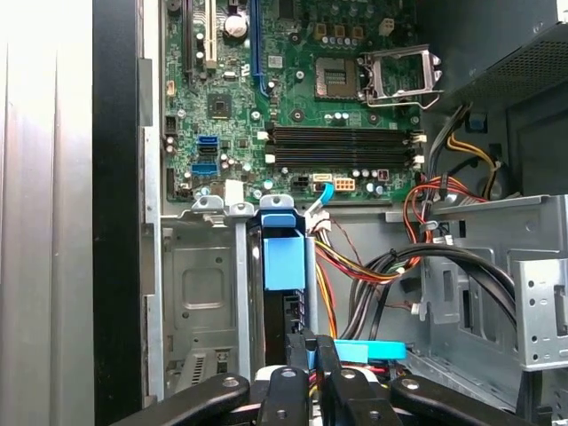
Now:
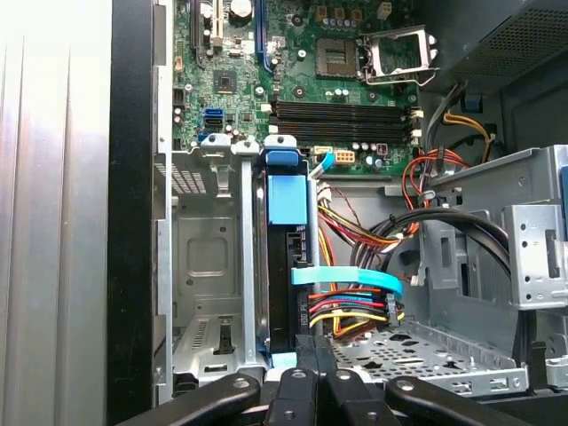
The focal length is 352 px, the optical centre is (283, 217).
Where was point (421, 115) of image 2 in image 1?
[424, 140]
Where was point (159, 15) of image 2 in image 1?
[144, 70]
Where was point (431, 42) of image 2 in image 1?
[436, 62]
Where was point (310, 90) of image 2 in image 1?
[308, 113]
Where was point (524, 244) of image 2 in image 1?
[532, 302]
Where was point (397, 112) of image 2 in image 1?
[399, 135]
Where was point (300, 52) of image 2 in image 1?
[298, 73]
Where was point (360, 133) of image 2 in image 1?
[361, 159]
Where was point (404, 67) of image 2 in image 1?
[406, 87]
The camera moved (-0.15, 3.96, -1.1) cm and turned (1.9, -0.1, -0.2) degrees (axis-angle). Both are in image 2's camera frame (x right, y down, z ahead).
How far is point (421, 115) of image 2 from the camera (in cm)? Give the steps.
In image 1: (424, 140)
Lens distortion: small
With the camera's turn undone = (424, 140) rotated by (-1.9, 0.1, 0.2) degrees = (424, 153)
Disparity in y = 153 - 115 = 38 px
Pixels from centre = 153 - 217 = -64 px
Depth = (focal length * move down - pixels from centre * move ahead) / disparity = (352 * 3.96 - (-64) * (-1.1)) / 38 = (1393.92 - 70.4) / 38 = 1323.52 / 38 = 34.8 cm
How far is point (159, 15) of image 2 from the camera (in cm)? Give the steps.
In image 1: (144, 70)
Lens distortion: small
With the camera's turn undone = (144, 70) rotated by (-1.9, 0.1, 0.2) degrees = (147, 83)
Disparity in y = 83 - 15 = 68 px
Pixels from centre = 83 - 217 = -134 px
Depth = (focal length * move down - pixels from centre * move ahead) / disparity = (352 * 3.96 - (-134) * (-1.1)) / 68 = (1393.92 - 147.4) / 68 = 1246.52 / 68 = 18.3 cm
